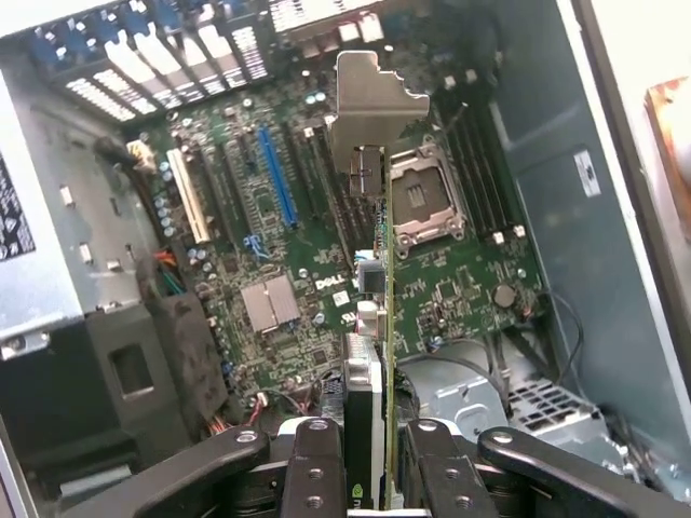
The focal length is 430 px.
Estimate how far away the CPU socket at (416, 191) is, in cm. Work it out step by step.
Physical size: about 8.4 cm
Edge pixels: (404, 152), (432, 240)
Size in pixels = sqrt((432 - 404)^2 + (240 - 152)^2) = 92 px
Distance from the camera = focal length * physical size / size in pixels = 430 * 8.4 / 92 = 39.3 cm
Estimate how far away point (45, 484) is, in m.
0.254
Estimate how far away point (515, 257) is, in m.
0.400
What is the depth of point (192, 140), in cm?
39.0
